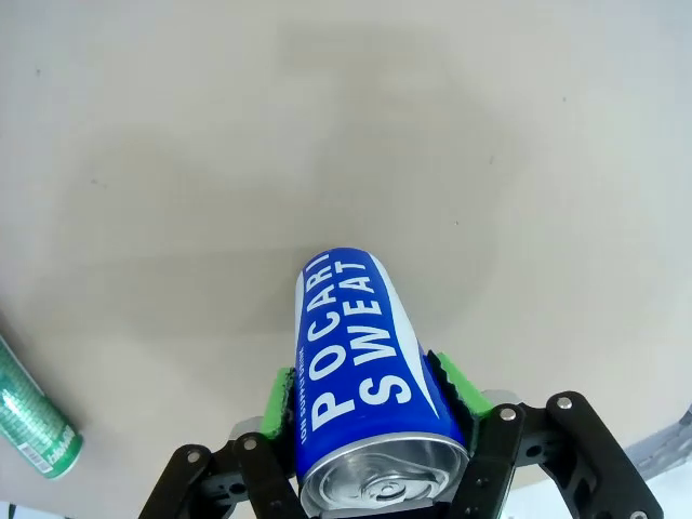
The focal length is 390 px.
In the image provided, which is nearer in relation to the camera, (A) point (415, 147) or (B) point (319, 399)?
(B) point (319, 399)

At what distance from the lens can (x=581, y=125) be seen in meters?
0.190

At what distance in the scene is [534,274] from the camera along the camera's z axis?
22.8cm

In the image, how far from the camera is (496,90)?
0.179 m

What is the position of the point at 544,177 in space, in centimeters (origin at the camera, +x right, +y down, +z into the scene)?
(11.3, -5.0, 20.2)

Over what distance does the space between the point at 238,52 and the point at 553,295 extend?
0.776 feet

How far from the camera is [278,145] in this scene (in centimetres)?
18.1

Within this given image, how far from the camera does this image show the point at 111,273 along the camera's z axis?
0.649ft

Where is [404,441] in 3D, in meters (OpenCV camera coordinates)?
(0.014, 0.044, 0.090)

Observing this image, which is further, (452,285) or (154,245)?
(452,285)

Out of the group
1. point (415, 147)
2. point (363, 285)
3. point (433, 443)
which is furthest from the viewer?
point (415, 147)

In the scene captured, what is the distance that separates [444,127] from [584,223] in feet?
0.378

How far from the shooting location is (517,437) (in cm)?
8.4

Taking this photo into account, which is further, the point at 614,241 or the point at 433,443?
the point at 614,241

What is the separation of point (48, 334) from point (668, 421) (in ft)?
2.181

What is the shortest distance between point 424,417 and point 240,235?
139 millimetres

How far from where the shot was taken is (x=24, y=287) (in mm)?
193

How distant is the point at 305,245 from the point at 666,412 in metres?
0.485

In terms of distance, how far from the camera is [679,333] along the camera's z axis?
0.283 m

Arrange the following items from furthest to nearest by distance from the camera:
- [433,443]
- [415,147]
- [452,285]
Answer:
[452,285]
[415,147]
[433,443]

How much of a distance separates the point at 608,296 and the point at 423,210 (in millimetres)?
168

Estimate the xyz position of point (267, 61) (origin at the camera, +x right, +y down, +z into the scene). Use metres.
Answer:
(-0.036, -0.095, 0.163)

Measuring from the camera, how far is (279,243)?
0.662 feet
